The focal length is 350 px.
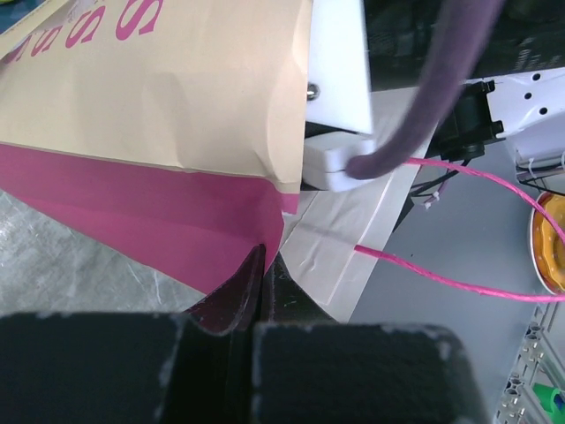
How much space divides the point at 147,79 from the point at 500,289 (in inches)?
27.75

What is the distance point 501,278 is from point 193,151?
0.69 metres

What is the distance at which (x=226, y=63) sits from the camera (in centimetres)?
10.2

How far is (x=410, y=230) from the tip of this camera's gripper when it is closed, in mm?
420

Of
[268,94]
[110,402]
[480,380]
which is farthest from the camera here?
[480,380]

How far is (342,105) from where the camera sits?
0.11m

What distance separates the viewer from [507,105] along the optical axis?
1.227 feet

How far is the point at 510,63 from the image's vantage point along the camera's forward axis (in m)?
0.15

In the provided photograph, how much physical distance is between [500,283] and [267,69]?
0.69 metres

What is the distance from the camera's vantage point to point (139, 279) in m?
0.33

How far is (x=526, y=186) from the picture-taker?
0.71 m

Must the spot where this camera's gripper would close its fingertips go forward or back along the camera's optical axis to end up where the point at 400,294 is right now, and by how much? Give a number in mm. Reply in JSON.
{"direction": "forward", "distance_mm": 346}

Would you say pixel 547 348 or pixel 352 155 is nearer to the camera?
pixel 352 155

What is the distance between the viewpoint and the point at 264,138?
103mm

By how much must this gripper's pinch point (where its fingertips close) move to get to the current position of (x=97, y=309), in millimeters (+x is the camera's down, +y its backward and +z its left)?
(68, -158, 159)

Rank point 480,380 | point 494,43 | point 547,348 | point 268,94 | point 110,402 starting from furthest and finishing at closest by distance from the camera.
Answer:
1. point 547,348
2. point 480,380
3. point 494,43
4. point 268,94
5. point 110,402

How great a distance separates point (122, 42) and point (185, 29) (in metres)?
0.03

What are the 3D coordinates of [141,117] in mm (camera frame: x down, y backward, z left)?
(-33, -119, 49)

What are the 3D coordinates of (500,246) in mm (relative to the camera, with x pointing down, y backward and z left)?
(60, -642, -410)

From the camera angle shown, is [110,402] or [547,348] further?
[547,348]

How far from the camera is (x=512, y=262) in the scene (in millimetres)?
660

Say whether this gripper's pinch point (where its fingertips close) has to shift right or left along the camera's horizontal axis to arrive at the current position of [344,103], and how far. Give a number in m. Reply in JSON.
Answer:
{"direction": "right", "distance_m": 0.026}

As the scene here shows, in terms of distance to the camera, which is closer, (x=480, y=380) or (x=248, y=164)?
(x=248, y=164)

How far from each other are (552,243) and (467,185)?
240 millimetres

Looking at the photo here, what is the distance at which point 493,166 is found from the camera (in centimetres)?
66.1

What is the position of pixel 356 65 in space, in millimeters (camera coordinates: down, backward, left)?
(-45, -105, -23)

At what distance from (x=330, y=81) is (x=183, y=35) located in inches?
1.91
